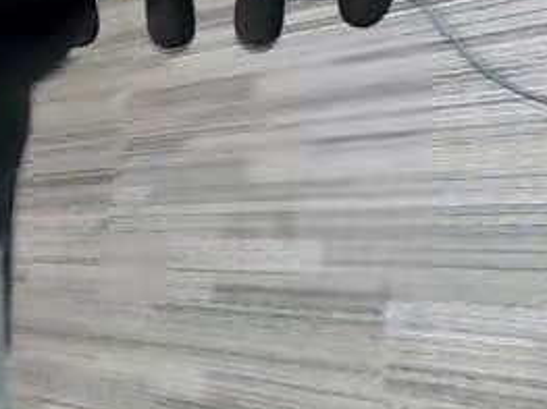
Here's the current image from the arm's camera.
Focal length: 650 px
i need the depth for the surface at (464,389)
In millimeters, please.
It's about 623mm away.
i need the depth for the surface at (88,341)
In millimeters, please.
It's about 795mm away.
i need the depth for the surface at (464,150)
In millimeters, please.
It's about 657mm away.
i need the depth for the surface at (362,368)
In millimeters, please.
It's about 659mm away.
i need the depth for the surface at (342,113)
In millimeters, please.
It's about 710mm away.
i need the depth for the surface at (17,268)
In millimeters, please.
It's about 867mm away.
